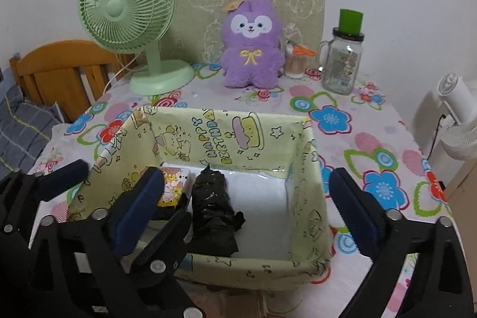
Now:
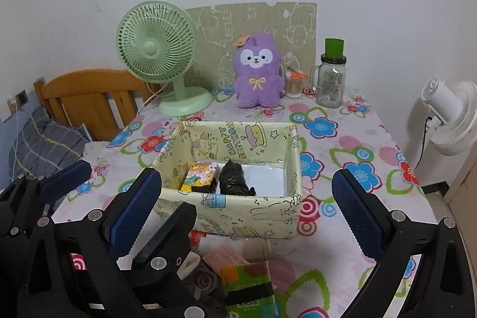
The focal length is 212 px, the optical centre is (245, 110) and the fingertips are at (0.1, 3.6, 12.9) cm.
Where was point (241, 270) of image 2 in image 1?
out of view
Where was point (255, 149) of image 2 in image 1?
[246, 152]
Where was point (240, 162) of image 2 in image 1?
[223, 168]
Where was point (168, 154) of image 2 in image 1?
[113, 158]
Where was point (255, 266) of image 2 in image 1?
out of view
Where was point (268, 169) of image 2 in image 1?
[263, 179]
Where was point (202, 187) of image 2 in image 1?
[165, 208]
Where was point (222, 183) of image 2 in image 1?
[195, 203]
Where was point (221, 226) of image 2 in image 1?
[191, 278]
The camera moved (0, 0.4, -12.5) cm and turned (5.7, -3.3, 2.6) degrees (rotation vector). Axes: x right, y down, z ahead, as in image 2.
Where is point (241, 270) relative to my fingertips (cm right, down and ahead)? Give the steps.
In image 1: out of view, so can't triangulate
Depth by eye: about 18.3 cm
Right of the camera: about -0.5 cm
Down from the camera: about 17.4 cm
From the fingertips = (right, down, depth) - fingertips = (-0.5, 17.4, 18.3) - (0.1, 3.6, 12.9) = (-0.6, 13.8, 5.4) cm
Between the fingers? no
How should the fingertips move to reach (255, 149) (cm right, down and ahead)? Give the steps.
In image 1: (246, 152)
Lens distortion: small
Without the rotation = (246, 152) rotated by (-5.7, 3.3, -2.6) degrees = (261, 174)
Disparity in y = 174 - 149 = 25 px
Pixels from centre = 174 - 110 = 64 px
Depth = (focal length * move down - pixels from centre * move ahead) / disparity = (212 * 0.4 - 64 * (-12.5)) / 25 = (84.8 - (-800)) / 25 = 884.8 / 25 = 35.4 cm
Right of the camera = (x - centre x) * depth / focal length = (255 - 245) * 35.4 / 212 = 1.7 cm
Down from the camera = (y - centre y) * depth / focal length = (149 - 110) * 35.4 / 212 = 6.5 cm
From the fingertips = (right, down, depth) - fingertips = (1.7, 6.5, 35.4) - (0.1, 3.6, 12.9) = (1.6, 2.9, 22.5) cm
Between the fingers? no
